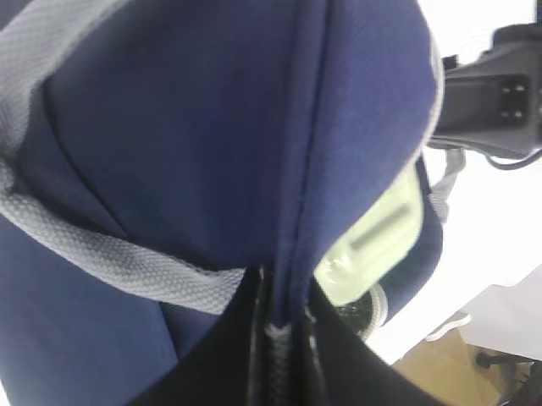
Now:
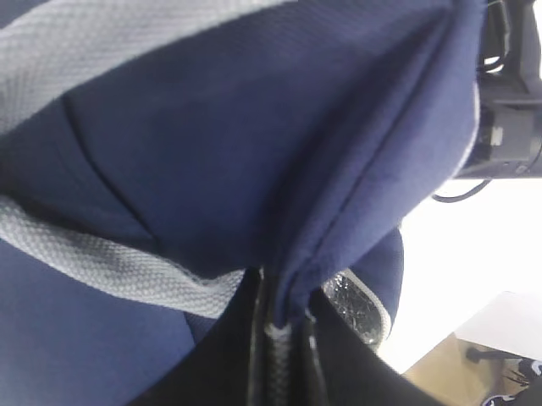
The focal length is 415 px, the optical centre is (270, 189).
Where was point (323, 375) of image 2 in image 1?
on the gripper
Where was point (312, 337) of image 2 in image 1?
on the gripper
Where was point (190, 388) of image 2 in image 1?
on the gripper
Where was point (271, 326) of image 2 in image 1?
on the gripper
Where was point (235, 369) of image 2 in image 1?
on the gripper
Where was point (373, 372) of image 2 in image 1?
on the gripper
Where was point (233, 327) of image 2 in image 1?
on the gripper
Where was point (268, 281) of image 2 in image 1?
on the gripper
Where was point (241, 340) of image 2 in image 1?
on the gripper
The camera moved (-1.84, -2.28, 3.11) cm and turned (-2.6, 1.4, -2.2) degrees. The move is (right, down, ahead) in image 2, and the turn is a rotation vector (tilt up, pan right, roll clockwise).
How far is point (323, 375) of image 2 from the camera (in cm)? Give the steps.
Same point in image 1: it moves with the camera, so can't triangulate
Depth ≈ 6.8 cm
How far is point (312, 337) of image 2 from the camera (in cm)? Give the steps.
Same point in image 1: it moves with the camera, so can't triangulate
Depth ≈ 8.1 cm
